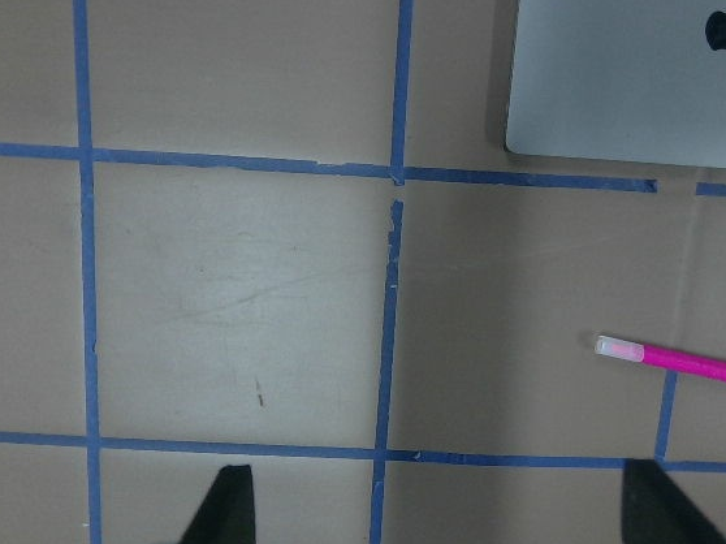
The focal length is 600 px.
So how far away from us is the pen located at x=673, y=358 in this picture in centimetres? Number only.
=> 47.8
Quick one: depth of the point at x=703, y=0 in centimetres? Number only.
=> 42.3
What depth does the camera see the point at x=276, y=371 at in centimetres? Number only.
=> 49.5
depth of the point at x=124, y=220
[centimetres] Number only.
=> 47.1
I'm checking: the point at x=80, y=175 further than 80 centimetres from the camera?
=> no
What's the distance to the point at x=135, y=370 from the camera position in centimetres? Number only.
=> 49.6
